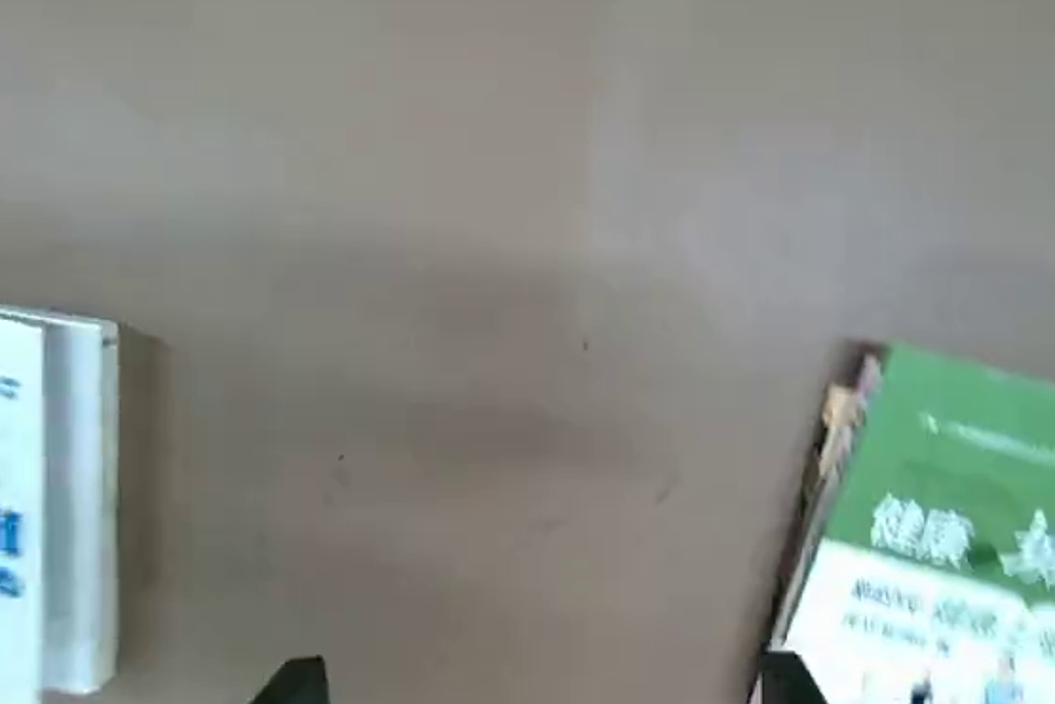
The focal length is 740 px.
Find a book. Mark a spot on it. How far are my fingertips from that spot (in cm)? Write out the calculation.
Where the fingertips would meet: at (551, 657), depth ≈ 15.6 cm
Book: at (50, 368), depth ≈ 42.6 cm
Ahead = object depth − fingertip depth = 42.6 − 15.6 = 27.0 cm
Right of the fingertips ≈ -30.8 cm
Down from the fingertips ≈ -7.3 cm
Distance = √(ahead² + right² + down²) = √(27.0² + (-30.8)² + (-7.3)²) = 41.6 cm
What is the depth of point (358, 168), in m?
0.420
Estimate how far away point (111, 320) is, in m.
0.445
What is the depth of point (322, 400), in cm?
44.6
